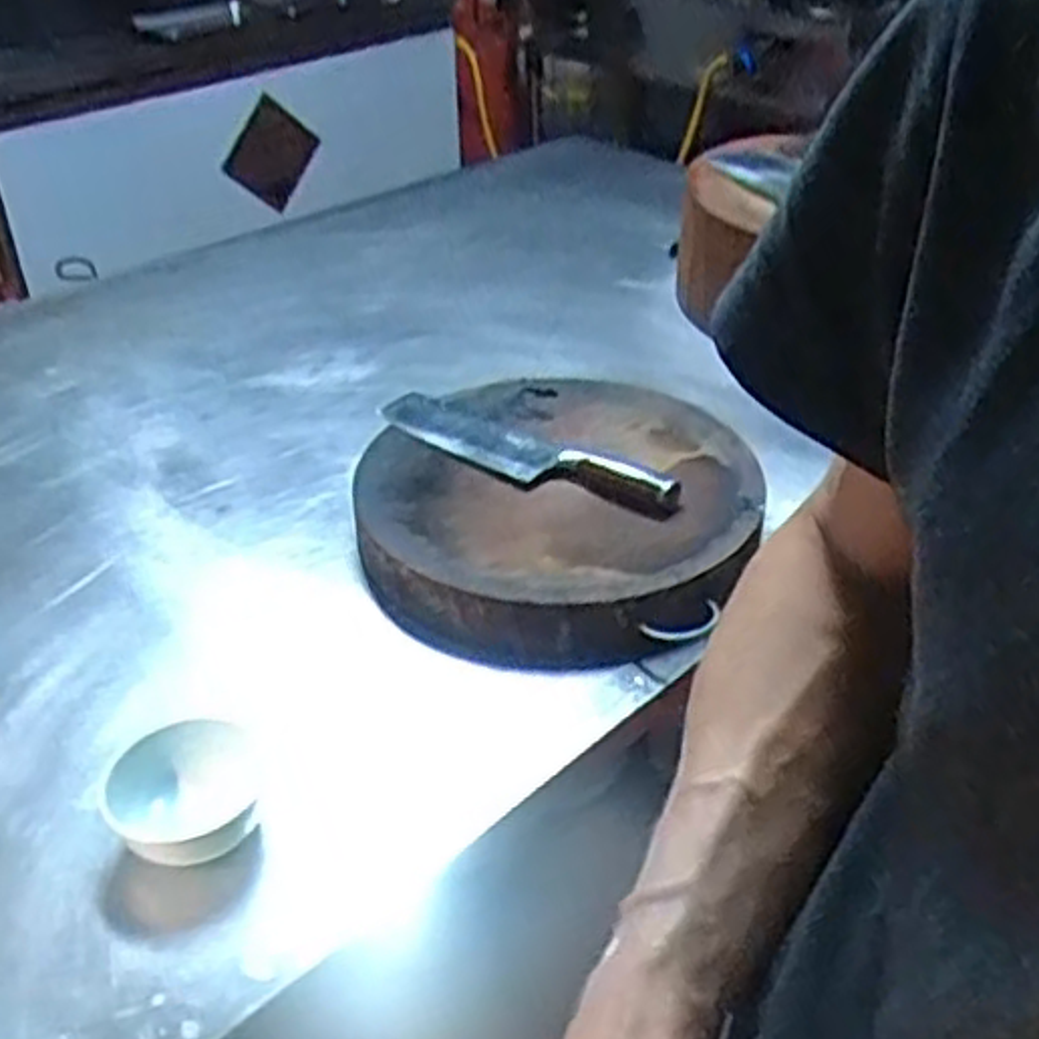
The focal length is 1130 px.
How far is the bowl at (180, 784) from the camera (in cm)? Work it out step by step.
Edges: (102, 793), (260, 793)
Actual size ≈ 10.0 cm
Size in pixels = 260 - 102 = 158 px
Depth = focal length * actual size / size in pixels = 1130 * 10.0 / 158 = 71.5 cm
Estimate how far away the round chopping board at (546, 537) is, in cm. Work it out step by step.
Edges: (354, 524), (764, 524)
Actual size ≈ 36.4 cm
Size in pixels = 764 - 354 = 410 px
Depth = focal length * actual size / size in pixels = 1130 * 36.4 / 410 = 100.3 cm
